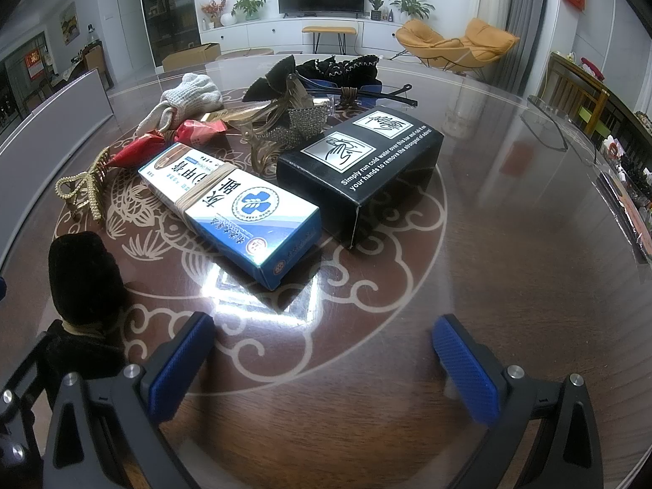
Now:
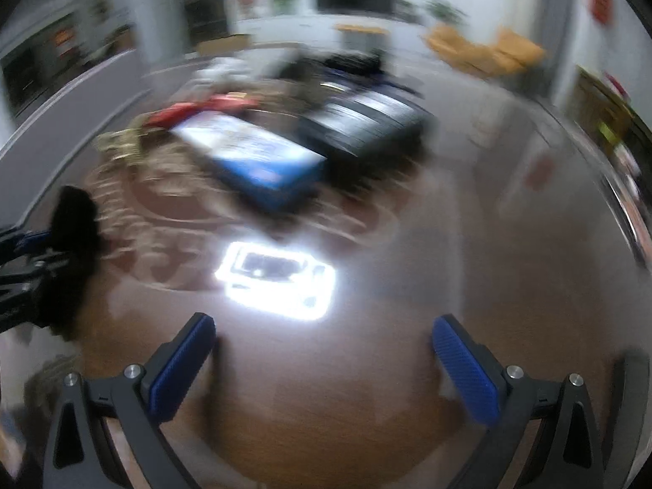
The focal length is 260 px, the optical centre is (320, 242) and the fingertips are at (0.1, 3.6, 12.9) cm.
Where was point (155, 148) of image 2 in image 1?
[119, 192]
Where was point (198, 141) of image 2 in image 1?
[165, 188]
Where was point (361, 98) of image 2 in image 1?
[359, 119]
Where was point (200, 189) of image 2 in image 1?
[174, 249]
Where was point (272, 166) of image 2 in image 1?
[260, 231]
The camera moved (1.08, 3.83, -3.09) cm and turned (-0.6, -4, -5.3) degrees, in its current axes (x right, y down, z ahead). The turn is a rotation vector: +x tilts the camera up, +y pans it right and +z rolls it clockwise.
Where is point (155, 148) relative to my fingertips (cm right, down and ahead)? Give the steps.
Same point in image 1: (119, 192)
Lens distortion: too large to triangulate
Estimated depth ~ 24.4 cm
Right of the camera ~ -19.4 cm
Down from the camera ~ -11.0 cm
From the fingertips = (right, down, depth) - fingertips = (-19.4, -11.0, 24.4) - (0.1, 3.6, 12.9) = (-19.5, -14.6, 11.5) cm
Between the fingers? no
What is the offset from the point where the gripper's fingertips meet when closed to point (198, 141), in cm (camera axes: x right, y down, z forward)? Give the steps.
Same point in image 1: (165, 188)
Lens distortion: too large to triangulate
Estimated depth ~ 19.9 cm
Right of the camera ~ -10.9 cm
Down from the camera ~ -9.0 cm
From the fingertips = (right, down, depth) - fingertips = (-10.9, -9.0, 19.9) - (0.1, 3.6, 12.9) = (-11.0, -12.6, 7.0) cm
Between the fingers? no
